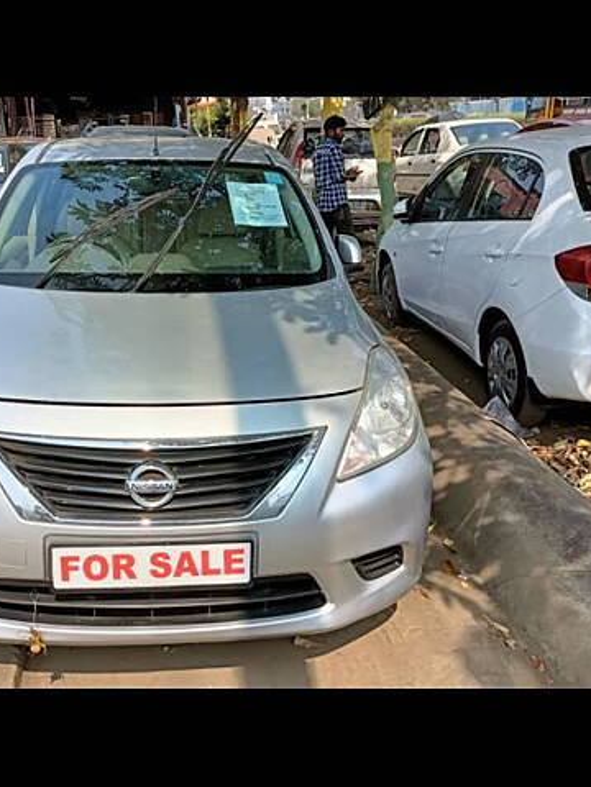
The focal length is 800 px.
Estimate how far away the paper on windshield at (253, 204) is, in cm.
349.0
